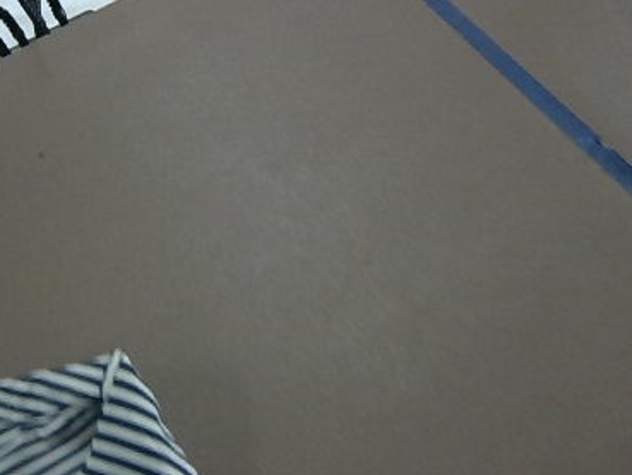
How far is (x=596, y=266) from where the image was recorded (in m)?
0.326

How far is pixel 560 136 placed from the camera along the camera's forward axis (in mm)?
360

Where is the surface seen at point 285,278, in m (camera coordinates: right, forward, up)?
(-0.013, 0.336, -0.017)

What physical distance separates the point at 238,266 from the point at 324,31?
0.466ft

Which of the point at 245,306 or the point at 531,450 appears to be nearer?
the point at 531,450

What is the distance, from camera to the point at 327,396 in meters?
0.309

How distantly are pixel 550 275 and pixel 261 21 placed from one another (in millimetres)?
200

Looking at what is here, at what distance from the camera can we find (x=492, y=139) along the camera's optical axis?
363 millimetres

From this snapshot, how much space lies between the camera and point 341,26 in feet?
1.343

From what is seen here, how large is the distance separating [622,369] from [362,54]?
0.190 m

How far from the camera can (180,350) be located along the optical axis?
32.3 centimetres

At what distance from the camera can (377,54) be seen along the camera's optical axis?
0.397 meters

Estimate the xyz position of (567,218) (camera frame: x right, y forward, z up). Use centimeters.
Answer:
(10.3, 33.9, 0.8)

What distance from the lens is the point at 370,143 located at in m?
0.369

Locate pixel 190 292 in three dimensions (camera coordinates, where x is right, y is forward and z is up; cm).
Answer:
(-5.3, 33.7, -2.3)

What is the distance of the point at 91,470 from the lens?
28.5 centimetres

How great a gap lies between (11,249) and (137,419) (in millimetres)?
114

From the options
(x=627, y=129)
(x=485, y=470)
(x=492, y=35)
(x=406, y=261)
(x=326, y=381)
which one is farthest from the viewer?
(x=492, y=35)

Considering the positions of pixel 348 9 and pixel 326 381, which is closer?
pixel 326 381

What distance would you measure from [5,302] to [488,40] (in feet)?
0.853

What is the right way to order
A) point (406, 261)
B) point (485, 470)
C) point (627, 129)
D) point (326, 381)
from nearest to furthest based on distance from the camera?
1. point (485, 470)
2. point (326, 381)
3. point (406, 261)
4. point (627, 129)

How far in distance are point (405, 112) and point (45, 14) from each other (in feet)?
0.998

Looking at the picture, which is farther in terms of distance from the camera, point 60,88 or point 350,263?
point 60,88
